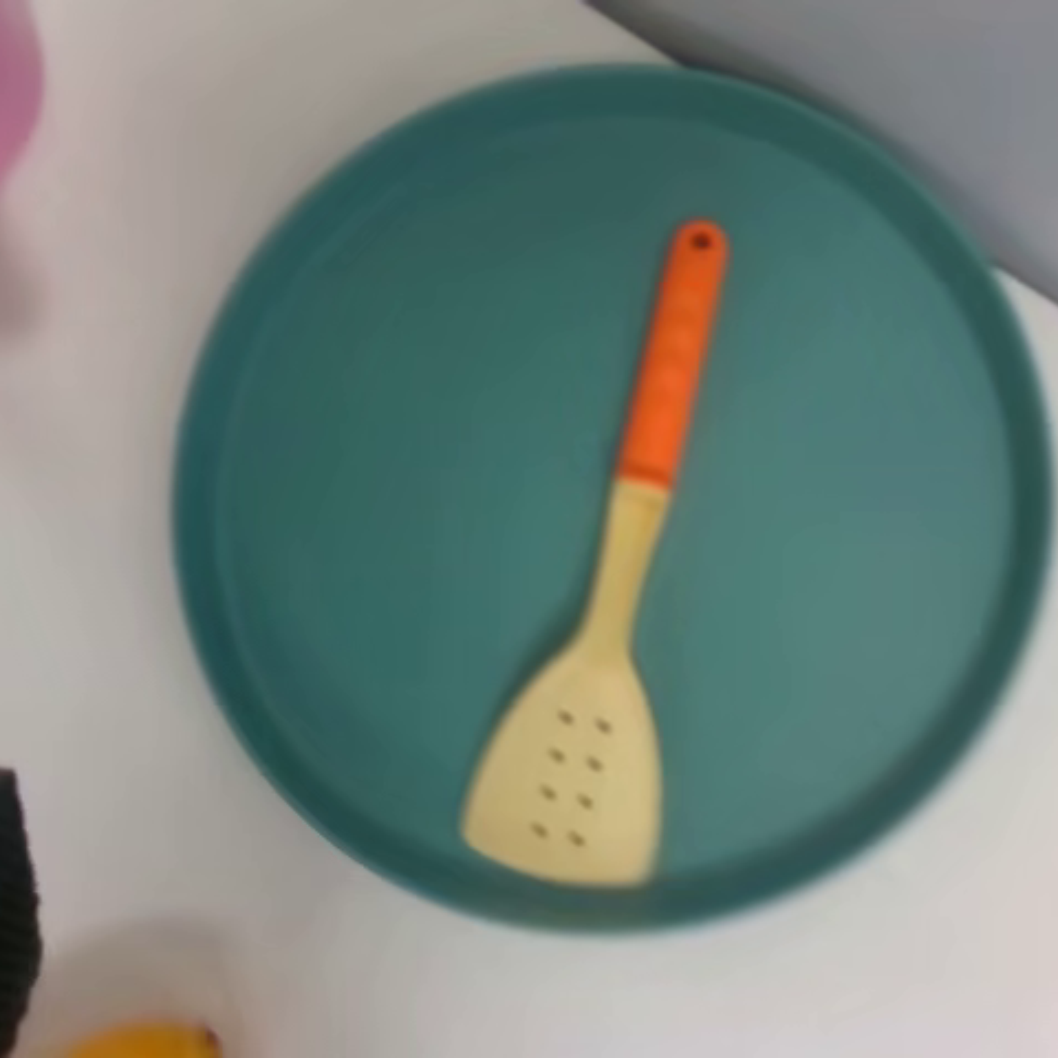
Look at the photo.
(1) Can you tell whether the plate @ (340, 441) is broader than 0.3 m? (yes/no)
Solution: no
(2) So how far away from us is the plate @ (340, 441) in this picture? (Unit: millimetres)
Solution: 356 mm
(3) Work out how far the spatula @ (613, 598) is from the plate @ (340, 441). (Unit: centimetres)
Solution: 8.5 cm
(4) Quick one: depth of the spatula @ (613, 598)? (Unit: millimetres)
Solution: 341 mm
